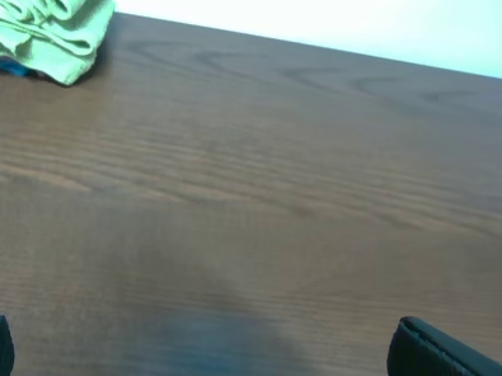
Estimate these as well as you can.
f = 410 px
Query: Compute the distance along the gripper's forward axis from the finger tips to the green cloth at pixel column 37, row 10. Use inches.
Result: 12.8 inches or so.
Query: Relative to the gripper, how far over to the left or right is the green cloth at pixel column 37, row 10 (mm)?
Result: 142 millimetres left, roughly.
